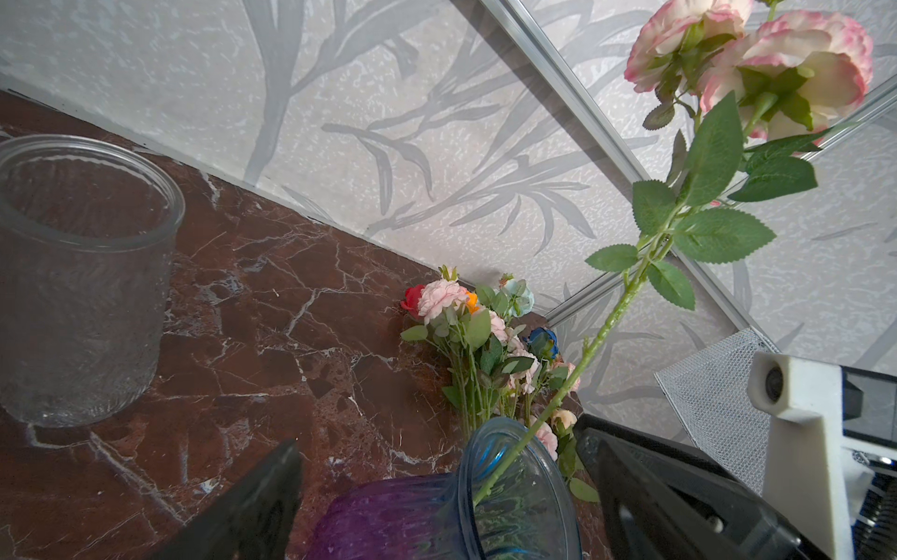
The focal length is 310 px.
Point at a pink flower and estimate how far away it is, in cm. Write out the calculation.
Position in the image: (444, 294)
Edge pixels: (417, 309), (461, 286)
Apparent size = √((461 − 417)² + (309 − 286)²) = 50 px
True size ≈ 7.4 cm
Distance = focal length × true size ÷ apparent size = 310 × 7.4 ÷ 50 = 45.9 cm
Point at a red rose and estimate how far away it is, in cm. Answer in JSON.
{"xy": [412, 294], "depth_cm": 52.0}
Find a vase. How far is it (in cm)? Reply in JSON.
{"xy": [471, 531], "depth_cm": 15.8}
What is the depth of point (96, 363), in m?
0.20
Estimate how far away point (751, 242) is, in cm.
17.0
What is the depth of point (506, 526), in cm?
22.0
